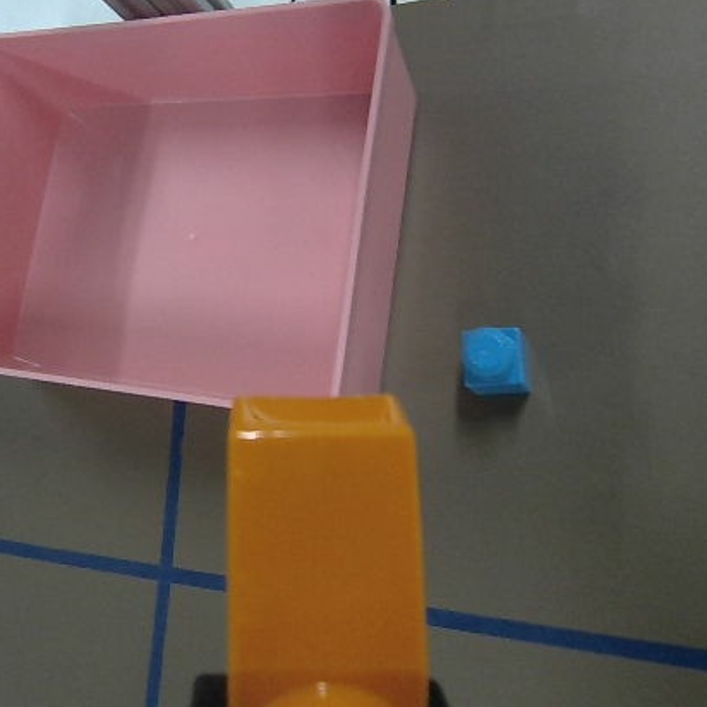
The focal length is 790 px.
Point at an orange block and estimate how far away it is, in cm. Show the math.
Pixel: (325, 527)
Endpoints: (229, 551), (421, 551)
Size in pixels = 421 - 229 = 192 px
Physical size ≈ 2.9 cm
Depth = focal length * physical size / size in pixels = 790 * 2.9 / 192 = 11.9 cm
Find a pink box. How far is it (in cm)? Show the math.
Pixel: (169, 196)
Endpoints: (136, 391), (183, 16)
Size in pixels = sqrt((183 - 136)^2 + (391 - 16)^2) = 378 px
Physical size ≈ 26.0 cm
Depth = focal length * physical size / size in pixels = 790 * 26.0 / 378 = 54.3 cm
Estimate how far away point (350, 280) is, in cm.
41.7
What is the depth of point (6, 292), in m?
0.62
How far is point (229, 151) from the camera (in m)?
0.58
